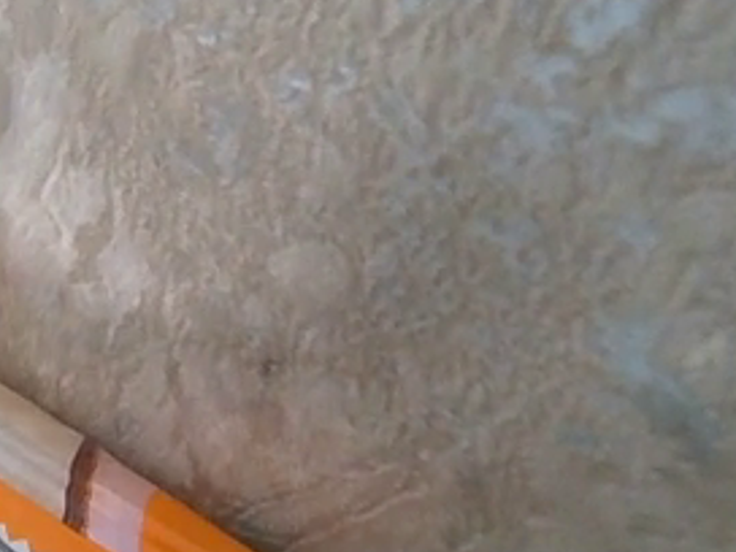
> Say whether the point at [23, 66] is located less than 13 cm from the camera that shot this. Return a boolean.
True
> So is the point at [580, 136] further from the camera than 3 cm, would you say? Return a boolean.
True
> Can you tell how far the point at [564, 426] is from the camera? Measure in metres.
0.068 m.
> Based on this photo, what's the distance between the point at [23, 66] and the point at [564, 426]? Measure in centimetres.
5.5 cm.
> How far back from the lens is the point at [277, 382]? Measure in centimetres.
8.2 cm.
